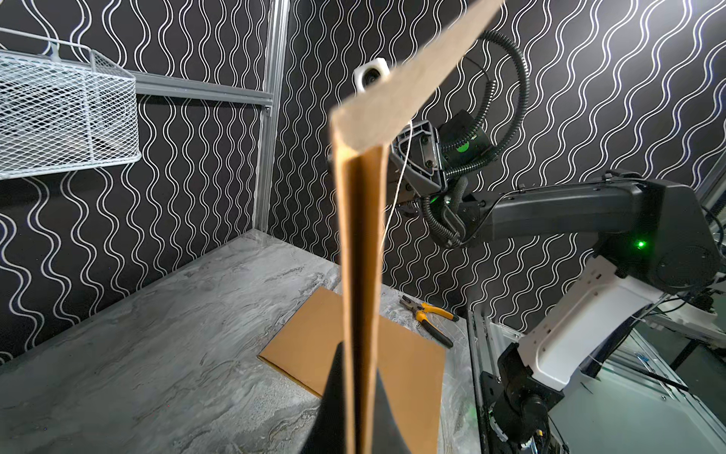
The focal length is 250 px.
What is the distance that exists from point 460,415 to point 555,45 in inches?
27.44

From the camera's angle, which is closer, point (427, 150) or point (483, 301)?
point (427, 150)

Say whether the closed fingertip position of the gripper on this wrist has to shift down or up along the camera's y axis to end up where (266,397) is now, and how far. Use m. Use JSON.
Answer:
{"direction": "down", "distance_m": 0.230}

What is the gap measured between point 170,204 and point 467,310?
81.8 cm

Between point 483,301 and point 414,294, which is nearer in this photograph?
point 483,301

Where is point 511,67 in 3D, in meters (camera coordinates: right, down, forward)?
(0.331, -0.295, 0.543)

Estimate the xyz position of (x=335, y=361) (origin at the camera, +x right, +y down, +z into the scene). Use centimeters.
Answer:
(-0.7, 4.4, 8.2)

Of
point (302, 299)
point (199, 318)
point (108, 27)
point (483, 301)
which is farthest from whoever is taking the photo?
point (483, 301)

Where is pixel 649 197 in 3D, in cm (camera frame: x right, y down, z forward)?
(33.8, -1.9, 29.3)

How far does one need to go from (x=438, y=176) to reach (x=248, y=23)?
65.4cm

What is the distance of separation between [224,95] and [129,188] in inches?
10.80

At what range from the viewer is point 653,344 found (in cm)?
80.4

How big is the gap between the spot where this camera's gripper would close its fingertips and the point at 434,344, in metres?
0.589

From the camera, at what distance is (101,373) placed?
39.1cm

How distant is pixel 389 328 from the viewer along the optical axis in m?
0.610

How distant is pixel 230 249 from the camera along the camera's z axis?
0.733 meters

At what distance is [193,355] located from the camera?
0.448m

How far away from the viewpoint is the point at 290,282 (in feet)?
2.213

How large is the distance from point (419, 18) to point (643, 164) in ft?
1.810

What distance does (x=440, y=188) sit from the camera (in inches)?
11.24

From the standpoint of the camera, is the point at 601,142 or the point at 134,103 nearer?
the point at 134,103

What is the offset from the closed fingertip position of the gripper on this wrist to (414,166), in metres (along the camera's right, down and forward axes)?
(0.062, -0.101, 0.186)

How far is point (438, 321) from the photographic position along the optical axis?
2.215 ft

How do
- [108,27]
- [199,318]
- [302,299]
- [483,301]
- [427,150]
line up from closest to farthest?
1. [427,150]
2. [108,27]
3. [199,318]
4. [302,299]
5. [483,301]

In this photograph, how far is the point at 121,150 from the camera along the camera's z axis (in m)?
0.341

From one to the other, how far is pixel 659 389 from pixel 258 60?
1.316 metres

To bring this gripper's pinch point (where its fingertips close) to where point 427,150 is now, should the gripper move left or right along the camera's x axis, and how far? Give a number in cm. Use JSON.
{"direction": "right", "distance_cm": 7.6}
